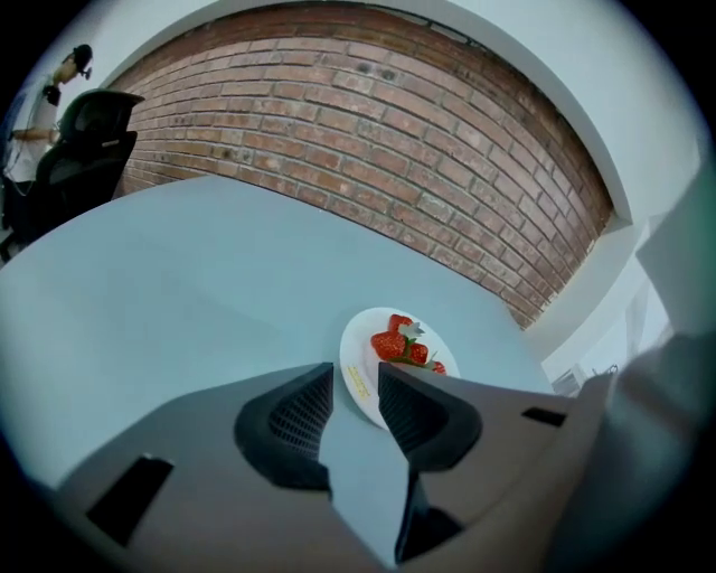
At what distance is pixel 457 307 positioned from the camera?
0.346 meters

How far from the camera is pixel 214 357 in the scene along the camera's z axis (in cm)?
10.9

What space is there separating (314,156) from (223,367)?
0.525 meters

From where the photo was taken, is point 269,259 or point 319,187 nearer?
point 269,259

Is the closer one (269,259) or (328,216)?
(269,259)

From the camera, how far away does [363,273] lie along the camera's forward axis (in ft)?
0.968

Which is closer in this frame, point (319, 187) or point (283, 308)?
point (283, 308)

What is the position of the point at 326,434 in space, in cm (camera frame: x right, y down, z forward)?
(-2.5, 11.5, 10.3)

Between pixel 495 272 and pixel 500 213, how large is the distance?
21.5 centimetres

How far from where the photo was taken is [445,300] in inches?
13.59

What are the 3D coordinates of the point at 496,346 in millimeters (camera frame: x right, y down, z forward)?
(290, 132, 289)

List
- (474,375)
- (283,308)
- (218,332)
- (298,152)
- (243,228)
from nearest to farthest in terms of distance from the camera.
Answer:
(218,332)
(283,308)
(474,375)
(243,228)
(298,152)

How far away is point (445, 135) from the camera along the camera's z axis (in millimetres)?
334

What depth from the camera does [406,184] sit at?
1.385 feet

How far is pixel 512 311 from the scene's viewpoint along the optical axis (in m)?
0.595

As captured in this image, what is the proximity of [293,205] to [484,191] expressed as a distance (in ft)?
1.821

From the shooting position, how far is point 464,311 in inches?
13.55

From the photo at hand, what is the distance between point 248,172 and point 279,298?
0.529 metres

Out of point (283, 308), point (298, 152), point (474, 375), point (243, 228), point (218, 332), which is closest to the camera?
point (218, 332)

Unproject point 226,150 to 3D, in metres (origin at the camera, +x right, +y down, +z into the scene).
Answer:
(-0.450, -0.455, 0.393)

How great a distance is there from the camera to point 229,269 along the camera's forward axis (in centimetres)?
18.5

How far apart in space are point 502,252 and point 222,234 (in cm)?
76.3

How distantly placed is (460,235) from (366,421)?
54.4 cm
